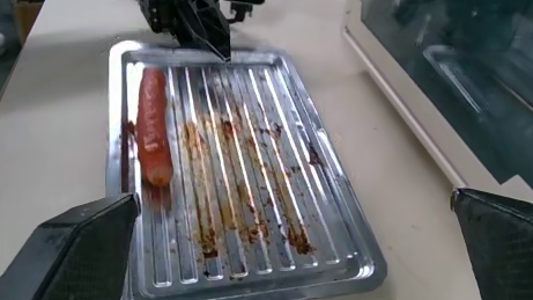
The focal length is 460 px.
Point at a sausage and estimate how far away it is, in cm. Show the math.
Position in the image: (153, 145)
Opposite edges: (136, 128), (165, 125)
Size in the image = sqrt((165 - 136)**2 + (128 - 125)**2) = 29 px
Physical size ~ 1.9 cm
Depth = focal length * physical size / size in the image = 460 * 1.9 / 29 = 30.1 cm
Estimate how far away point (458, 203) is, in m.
0.102
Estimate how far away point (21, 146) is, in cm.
29.5
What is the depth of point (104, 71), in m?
0.368
